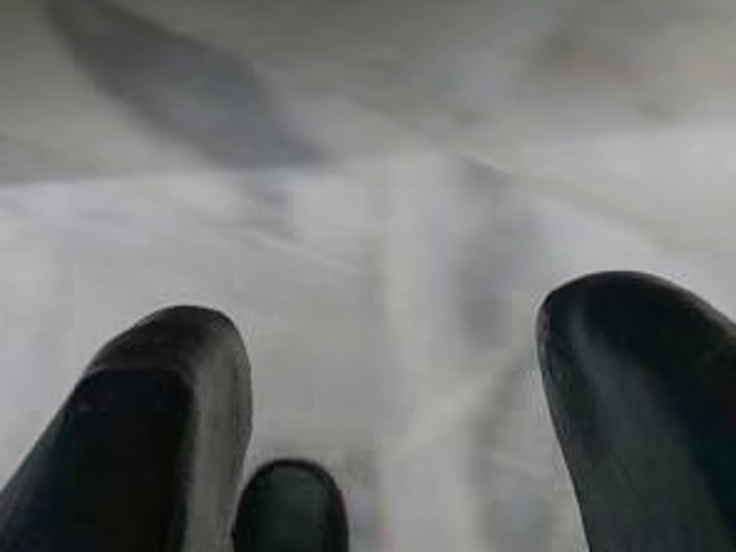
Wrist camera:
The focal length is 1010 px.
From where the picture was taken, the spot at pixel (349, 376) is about 65 cm away.
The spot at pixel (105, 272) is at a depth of 63 cm.
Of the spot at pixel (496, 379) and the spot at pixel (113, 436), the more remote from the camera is the spot at pixel (496, 379).
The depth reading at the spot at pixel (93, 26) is 66 cm.
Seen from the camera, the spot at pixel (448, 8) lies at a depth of 69 cm.
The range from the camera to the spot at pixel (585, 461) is 10 cm.
